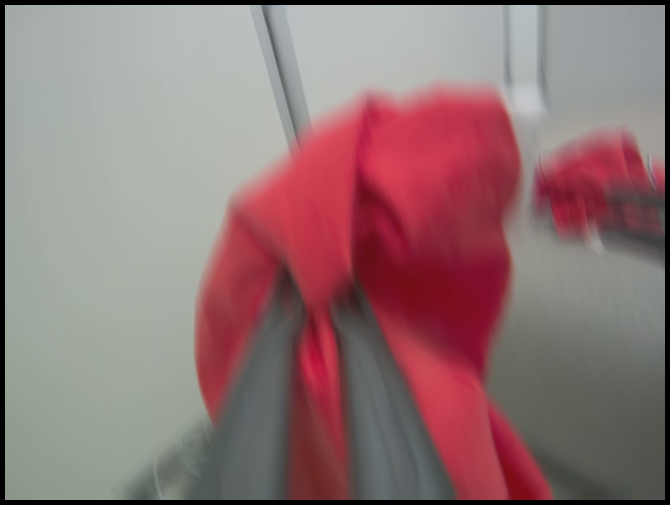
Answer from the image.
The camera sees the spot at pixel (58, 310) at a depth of 47 cm.
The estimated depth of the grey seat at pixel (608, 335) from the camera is 35 cm.
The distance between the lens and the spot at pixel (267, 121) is 65 cm.
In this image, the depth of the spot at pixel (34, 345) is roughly 46 cm.
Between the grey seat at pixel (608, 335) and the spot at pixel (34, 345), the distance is 72 cm.
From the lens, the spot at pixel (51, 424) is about 49 cm away.
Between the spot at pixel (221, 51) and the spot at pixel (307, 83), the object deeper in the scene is the spot at pixel (307, 83).
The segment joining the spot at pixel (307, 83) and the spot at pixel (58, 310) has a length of 61 cm.
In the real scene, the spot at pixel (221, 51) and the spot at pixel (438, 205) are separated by 62 cm, point to point.
